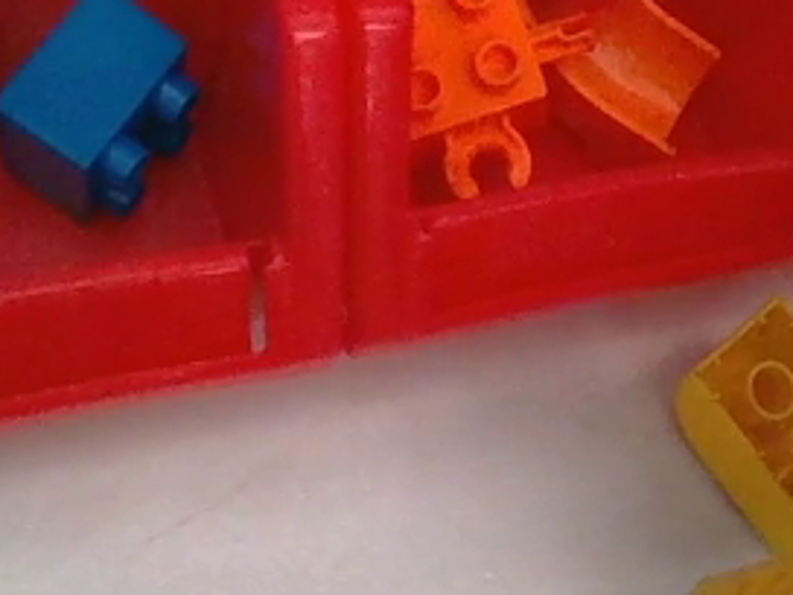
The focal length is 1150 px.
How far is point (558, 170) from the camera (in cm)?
25.9
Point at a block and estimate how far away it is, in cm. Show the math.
Position in the image: (106, 97)
Edges: (36, 189), (162, 25)
Size in pixels = sqrt((162 - 36)^2 + (189 - 25)^2) = 207 px
Physical size: about 3.9 cm
Distance = focal length * physical size / size in pixels = 1150 * 3.9 / 207 = 21.7 cm
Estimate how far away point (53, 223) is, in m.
0.222
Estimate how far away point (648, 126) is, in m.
0.261
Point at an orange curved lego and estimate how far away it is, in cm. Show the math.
Position in the image: (642, 68)
Edges: (605, 113), (680, 23)
Size in pixels = sqrt((680 - 605)^2 + (113 - 23)^2) = 117 px
Physical size: about 2.7 cm
Distance = focal length * physical size / size in pixels = 1150 * 2.7 / 117 = 26.5 cm
